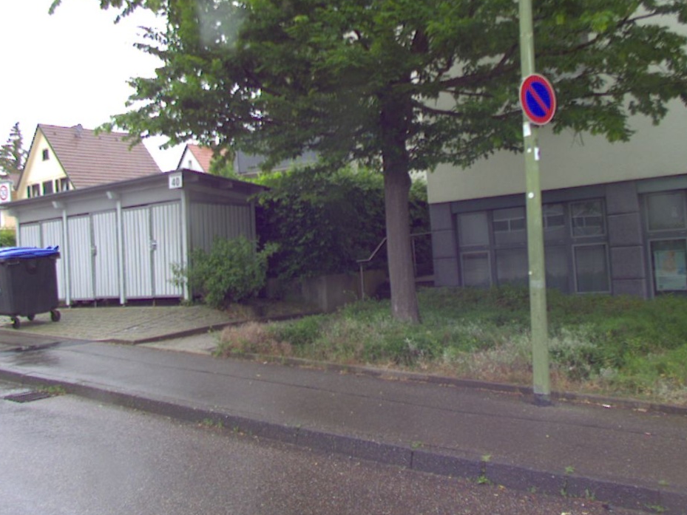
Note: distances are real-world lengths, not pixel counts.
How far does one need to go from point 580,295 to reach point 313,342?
5.66 m

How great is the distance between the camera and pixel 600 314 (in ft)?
32.0

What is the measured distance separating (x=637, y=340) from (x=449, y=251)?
6.14 metres

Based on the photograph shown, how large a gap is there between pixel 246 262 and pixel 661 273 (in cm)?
645

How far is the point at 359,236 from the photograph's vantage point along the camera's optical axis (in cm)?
1444

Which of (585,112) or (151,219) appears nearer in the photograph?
(585,112)

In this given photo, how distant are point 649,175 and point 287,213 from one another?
6.12 metres

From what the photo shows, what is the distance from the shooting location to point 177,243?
41.4ft

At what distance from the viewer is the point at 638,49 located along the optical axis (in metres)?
7.76

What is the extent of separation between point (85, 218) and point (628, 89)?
31.7ft

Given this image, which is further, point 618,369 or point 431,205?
point 431,205

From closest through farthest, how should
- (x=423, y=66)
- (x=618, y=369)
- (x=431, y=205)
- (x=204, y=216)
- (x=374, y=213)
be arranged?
1. (x=618, y=369)
2. (x=423, y=66)
3. (x=204, y=216)
4. (x=431, y=205)
5. (x=374, y=213)

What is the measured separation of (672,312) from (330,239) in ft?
19.4

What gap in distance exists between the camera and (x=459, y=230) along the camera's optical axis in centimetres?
1353

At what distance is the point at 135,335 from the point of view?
10.5m

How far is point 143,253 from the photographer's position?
515 inches

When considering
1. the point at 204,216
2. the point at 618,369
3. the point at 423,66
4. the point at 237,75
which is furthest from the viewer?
the point at 204,216

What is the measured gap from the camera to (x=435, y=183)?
13552 mm

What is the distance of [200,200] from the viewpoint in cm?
1271

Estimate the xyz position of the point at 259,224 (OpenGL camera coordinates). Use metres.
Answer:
(-1.72, 0.63, -14.75)

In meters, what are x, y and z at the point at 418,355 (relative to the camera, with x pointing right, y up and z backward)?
(0.75, -0.97, -7.63)

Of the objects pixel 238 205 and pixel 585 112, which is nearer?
pixel 585 112

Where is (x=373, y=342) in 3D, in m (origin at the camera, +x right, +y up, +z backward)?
(0.32, -0.93, -8.37)
